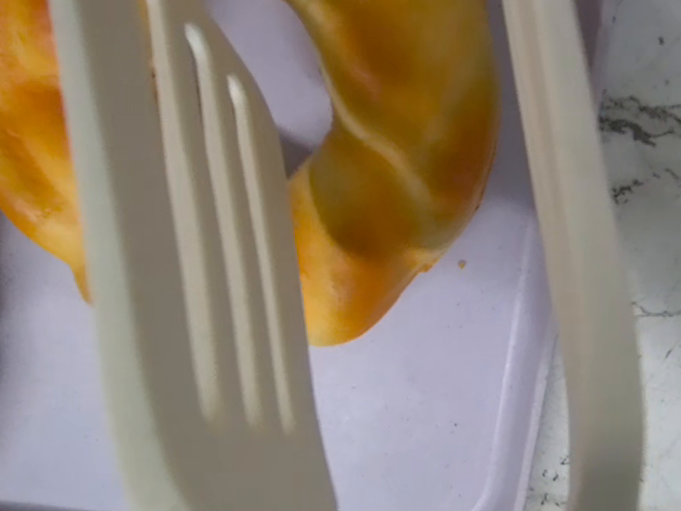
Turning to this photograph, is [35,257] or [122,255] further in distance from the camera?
[35,257]

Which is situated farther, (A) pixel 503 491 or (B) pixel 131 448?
(A) pixel 503 491

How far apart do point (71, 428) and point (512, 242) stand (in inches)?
5.05

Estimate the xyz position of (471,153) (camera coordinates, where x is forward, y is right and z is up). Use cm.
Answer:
(12.6, 2.7, 1.9)

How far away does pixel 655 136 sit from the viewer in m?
0.14

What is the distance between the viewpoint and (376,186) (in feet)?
0.43

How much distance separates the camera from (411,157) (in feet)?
0.41

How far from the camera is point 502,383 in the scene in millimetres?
156

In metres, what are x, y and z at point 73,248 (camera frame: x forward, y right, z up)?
(0.147, -0.053, 0.000)

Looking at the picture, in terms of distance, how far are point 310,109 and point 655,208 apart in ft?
0.27

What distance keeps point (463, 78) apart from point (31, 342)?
0.13m

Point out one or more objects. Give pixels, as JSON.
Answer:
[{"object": "golden ring pastry", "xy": [381, 11]}]

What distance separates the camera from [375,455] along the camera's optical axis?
168mm

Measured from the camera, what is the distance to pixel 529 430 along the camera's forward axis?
14.5cm

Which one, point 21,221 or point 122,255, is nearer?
point 122,255

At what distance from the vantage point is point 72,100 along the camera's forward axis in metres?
0.08

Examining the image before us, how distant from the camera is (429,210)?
0.13 meters

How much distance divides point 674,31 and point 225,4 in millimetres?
98
